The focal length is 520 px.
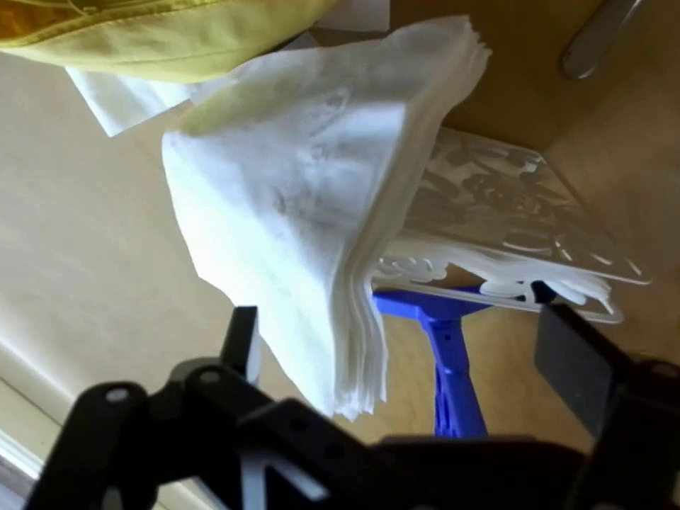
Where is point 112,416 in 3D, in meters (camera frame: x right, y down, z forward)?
(-0.044, 0.031, 0.096)

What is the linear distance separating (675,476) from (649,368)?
44 mm

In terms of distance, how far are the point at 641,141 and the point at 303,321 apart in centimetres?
28.9

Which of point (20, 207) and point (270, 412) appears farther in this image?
point (20, 207)

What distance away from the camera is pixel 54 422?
511 mm

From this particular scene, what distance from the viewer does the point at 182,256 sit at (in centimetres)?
40.7

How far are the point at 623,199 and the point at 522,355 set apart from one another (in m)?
0.153

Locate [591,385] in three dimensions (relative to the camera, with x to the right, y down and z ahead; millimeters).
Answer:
(63, 33, 136)

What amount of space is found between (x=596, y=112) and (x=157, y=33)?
0.277 meters

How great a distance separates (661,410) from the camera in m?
0.098

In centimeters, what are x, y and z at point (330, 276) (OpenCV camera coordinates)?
(-0.4, 0.8, 18.2)

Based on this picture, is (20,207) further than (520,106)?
Yes

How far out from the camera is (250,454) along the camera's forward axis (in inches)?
3.62

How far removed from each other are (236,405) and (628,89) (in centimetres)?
34.5

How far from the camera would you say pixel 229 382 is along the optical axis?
11.1 centimetres

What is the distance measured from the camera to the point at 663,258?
1.348ft

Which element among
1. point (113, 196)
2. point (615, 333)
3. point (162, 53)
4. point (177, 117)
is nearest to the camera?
point (162, 53)

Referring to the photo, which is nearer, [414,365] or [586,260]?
[586,260]

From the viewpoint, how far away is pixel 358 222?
0.182 metres

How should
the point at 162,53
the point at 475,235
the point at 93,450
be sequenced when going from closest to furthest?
the point at 93,450 < the point at 475,235 < the point at 162,53

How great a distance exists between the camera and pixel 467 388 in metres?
0.343

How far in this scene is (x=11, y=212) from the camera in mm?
386

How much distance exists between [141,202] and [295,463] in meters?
0.340
